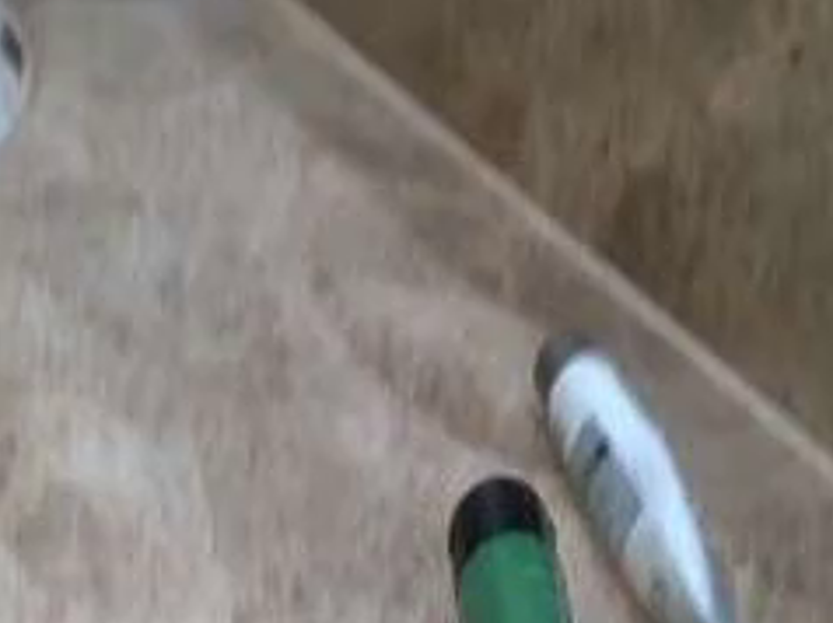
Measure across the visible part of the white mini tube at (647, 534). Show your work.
Real span ≈ 2.6 cm
Opposite edges: (610, 553), (698, 509)
Apparent span = √((698 - 610)² + (553 - 509)²) = 98 px
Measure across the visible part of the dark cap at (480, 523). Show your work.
Real span ≈ 2.2 cm
Opposite edges: (448, 536), (539, 502)
Apparent span = √((539 - 448)² + (536 - 502)²) = 97 px
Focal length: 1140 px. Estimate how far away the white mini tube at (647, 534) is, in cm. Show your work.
Depth = focal length × real span / apparent span = 1140 × 2.6 / 98 = 30.2 cm
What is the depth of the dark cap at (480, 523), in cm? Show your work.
Depth = focal length × real span / apparent span = 1140 × 2.2 / 97 = 25.9 cm
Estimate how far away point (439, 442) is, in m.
0.338
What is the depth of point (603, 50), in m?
0.402
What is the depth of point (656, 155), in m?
0.389
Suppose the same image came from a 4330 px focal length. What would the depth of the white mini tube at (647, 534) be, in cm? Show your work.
Depth = focal length × real span / apparent span = 4330 × 2.6 / 98 = 114.9 cm
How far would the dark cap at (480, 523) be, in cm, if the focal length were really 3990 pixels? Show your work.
Depth = focal length × real span / apparent span = 3990 × 2.2 / 97 = 90.5 cm
